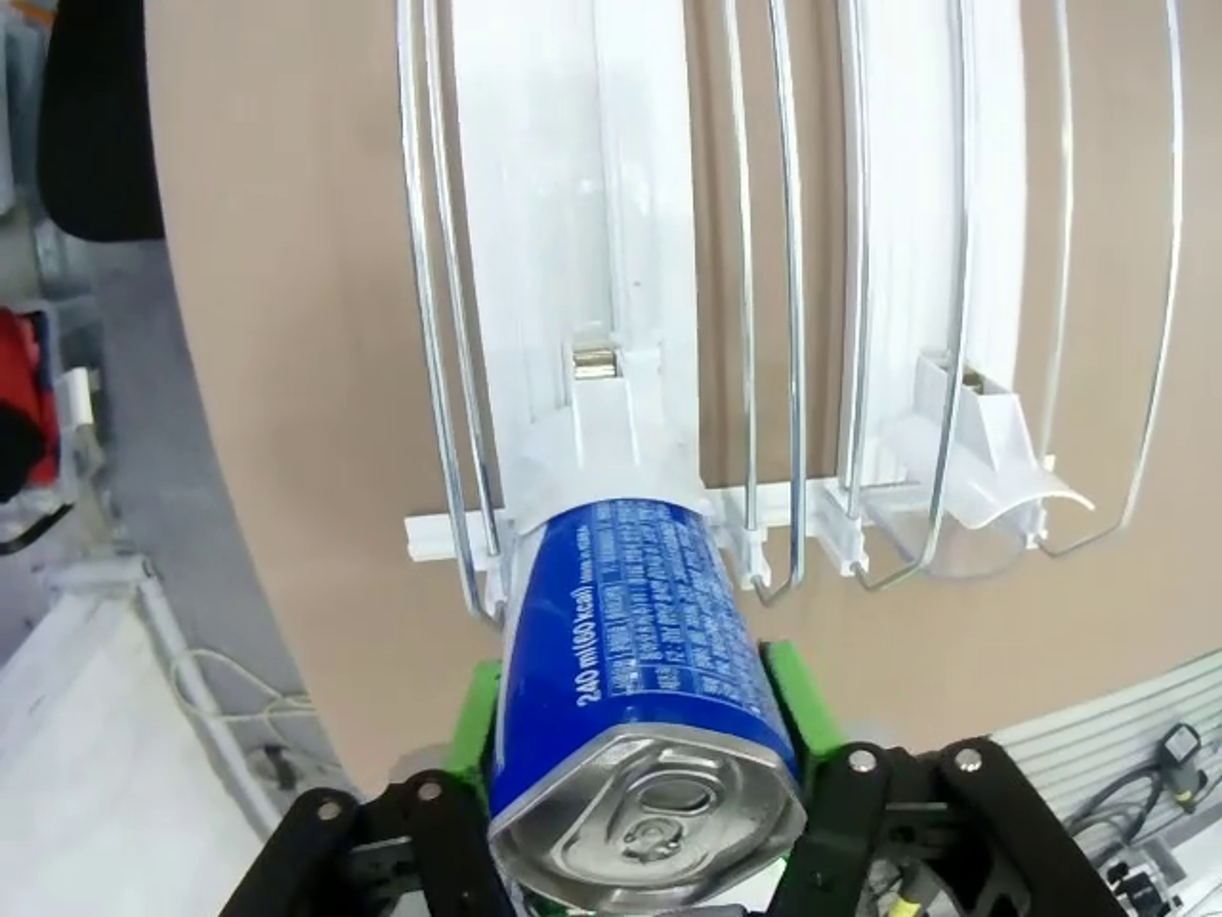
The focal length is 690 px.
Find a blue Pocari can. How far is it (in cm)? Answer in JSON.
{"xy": [646, 788], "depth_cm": 9.9}
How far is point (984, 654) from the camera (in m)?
0.286
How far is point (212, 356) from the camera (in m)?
0.197
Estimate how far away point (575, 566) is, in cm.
13.5
